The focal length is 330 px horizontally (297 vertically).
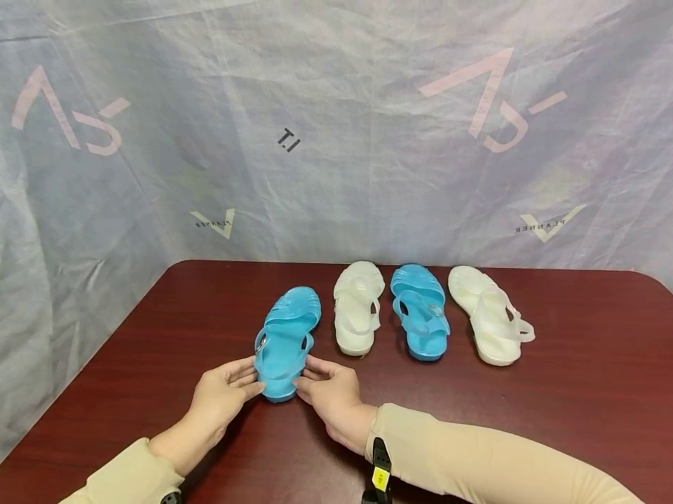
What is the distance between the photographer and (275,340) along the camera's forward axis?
0.524 metres

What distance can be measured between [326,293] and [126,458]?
385mm

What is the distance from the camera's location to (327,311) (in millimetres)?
601

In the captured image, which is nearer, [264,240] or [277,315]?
[277,315]

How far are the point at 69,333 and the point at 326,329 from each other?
38.3 cm

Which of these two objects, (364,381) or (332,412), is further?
(364,381)

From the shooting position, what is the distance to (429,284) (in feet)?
1.999

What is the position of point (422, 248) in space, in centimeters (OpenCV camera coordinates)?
(17.5, -0.7, 66.9)

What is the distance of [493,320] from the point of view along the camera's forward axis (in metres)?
0.511

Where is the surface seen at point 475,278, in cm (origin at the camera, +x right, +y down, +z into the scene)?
(26.2, 5.5, 61.9)

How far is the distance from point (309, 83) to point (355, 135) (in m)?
0.095

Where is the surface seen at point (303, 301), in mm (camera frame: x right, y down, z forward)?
(-58, 98, 586)

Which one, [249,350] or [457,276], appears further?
[457,276]

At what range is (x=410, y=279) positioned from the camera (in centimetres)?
62.0

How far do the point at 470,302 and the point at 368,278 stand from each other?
183mm

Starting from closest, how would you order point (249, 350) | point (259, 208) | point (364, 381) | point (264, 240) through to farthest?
1. point (364, 381)
2. point (249, 350)
3. point (259, 208)
4. point (264, 240)

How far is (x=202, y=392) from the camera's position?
39.6cm

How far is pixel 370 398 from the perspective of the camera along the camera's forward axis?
0.462 metres

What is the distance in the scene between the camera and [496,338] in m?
0.495

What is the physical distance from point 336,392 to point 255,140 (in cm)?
40.8

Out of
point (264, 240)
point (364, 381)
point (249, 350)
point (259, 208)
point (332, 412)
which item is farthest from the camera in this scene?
point (264, 240)

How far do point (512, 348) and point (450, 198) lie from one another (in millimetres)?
278

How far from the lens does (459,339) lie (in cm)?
53.0
